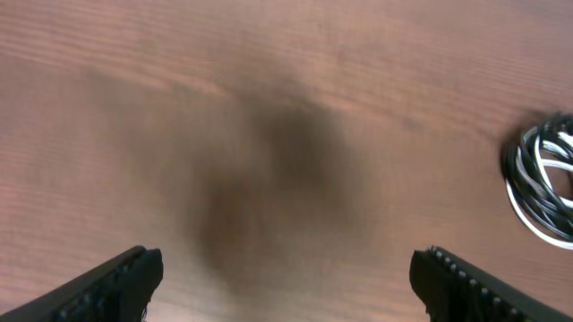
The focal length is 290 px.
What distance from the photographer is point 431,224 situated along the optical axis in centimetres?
25.3

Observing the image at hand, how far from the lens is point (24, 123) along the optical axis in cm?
23.7

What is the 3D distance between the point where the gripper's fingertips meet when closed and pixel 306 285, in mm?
143

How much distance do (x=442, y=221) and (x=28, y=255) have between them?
1.071ft

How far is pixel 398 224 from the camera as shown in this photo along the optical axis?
0.25 meters

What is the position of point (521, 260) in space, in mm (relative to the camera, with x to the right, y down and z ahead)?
(204, 87, 253)

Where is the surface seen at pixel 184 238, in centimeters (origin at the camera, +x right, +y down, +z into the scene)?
(-8.0, 5.9, 22.3)

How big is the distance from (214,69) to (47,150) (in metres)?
0.15

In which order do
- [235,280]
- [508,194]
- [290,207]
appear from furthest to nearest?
[508,194]
[290,207]
[235,280]

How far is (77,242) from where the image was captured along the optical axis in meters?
0.21

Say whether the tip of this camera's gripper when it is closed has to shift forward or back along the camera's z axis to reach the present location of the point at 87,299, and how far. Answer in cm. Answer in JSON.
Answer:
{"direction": "back", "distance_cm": 2.8}

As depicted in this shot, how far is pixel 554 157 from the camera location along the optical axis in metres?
0.29

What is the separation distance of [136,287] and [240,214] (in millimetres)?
147

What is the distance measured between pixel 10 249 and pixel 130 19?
8.78 inches

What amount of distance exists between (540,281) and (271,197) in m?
0.24

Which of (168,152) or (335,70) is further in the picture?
(335,70)

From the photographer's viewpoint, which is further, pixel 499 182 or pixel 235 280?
pixel 499 182

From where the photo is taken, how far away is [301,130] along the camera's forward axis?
0.880 ft

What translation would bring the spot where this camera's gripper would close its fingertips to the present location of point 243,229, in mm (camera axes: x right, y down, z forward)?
(-36, 20, 136)

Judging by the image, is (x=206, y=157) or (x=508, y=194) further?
(x=508, y=194)

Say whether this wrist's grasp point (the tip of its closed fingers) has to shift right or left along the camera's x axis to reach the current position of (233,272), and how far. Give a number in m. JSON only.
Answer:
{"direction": "left", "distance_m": 0.041}

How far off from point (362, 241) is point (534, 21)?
0.37 m

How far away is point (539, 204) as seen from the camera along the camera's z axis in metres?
0.26

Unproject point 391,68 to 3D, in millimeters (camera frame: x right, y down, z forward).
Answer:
(109, -99, 307)

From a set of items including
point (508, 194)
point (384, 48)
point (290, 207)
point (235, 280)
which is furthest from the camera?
point (384, 48)

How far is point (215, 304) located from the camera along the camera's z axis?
0.21 metres

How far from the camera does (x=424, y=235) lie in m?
0.25
